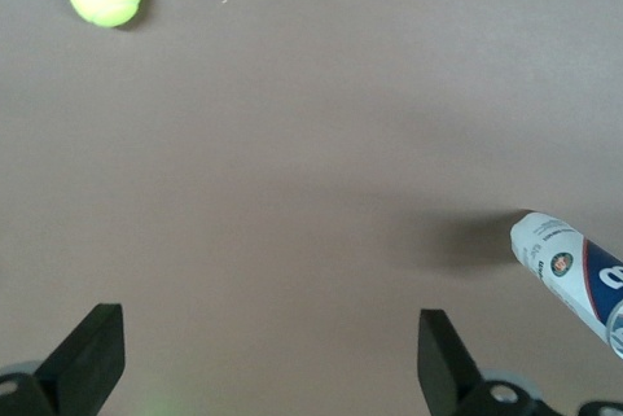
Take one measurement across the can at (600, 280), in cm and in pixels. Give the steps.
Actual span ≈ 6.8 cm
Endpoints: (578, 314), (615, 258)
Apparent span = √((615 − 578)² + (314 − 258)²) = 67 px
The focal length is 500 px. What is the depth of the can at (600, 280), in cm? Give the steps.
Distance from the camera = focal length × actual span / apparent span = 500 × 6.8 / 67 = 50.7 cm
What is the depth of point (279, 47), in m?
0.583
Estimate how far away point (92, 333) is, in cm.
13.1
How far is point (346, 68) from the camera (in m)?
0.594
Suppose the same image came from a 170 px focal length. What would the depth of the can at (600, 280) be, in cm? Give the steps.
Distance from the camera = focal length × actual span / apparent span = 170 × 6.8 / 67 = 17.3 cm
